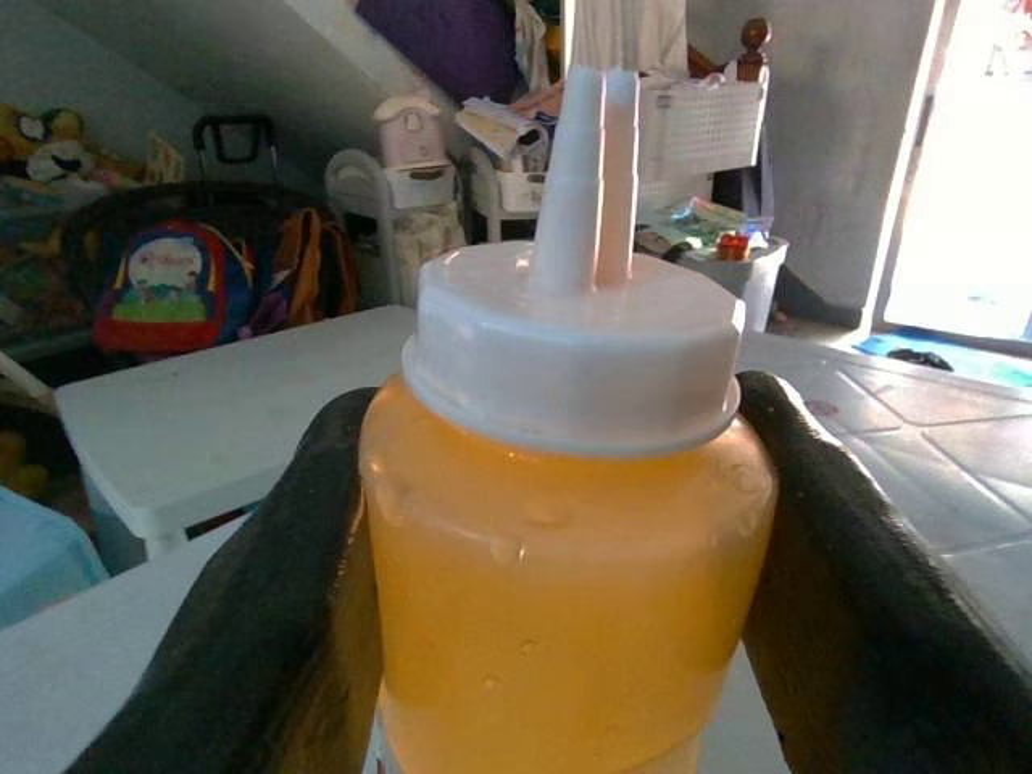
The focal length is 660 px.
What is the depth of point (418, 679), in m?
0.073
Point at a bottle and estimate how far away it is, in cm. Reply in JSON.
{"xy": [571, 491], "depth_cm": 6.1}
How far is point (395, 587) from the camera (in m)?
0.067
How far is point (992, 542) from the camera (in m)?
0.301
